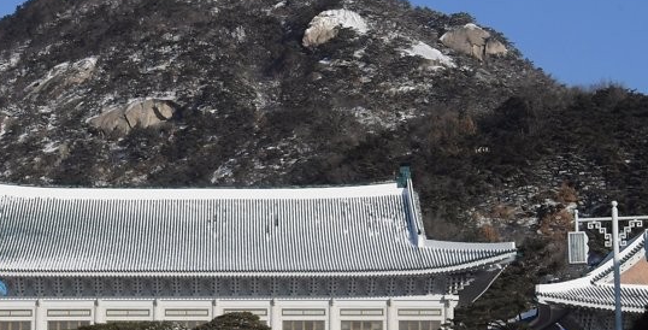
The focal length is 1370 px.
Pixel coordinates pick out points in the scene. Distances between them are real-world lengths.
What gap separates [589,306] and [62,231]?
23270mm

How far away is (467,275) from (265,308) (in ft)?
28.2

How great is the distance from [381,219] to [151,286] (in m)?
10.9

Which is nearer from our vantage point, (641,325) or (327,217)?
(641,325)

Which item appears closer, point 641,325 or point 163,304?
point 641,325

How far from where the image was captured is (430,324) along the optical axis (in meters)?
57.9

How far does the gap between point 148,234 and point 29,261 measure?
5.67 m

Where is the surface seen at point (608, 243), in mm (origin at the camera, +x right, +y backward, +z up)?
(13759, -67065, -3837)

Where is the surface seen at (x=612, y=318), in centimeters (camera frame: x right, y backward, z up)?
(1099, -5276, -587)

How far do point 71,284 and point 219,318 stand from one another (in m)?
13.7

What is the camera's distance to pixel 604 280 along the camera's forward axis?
51913mm

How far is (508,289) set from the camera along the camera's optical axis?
5771 centimetres

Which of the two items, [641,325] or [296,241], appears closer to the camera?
[641,325]

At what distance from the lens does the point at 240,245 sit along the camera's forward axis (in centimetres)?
5899

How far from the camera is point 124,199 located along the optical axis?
62.1m

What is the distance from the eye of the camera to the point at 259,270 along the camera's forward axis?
56536 mm

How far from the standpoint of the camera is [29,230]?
59803 mm

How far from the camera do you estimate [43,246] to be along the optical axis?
58491 millimetres

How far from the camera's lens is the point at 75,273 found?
55.9 meters

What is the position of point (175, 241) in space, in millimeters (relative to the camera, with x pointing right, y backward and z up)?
(-6475, -59181, -3326)

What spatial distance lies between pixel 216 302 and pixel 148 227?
520 cm
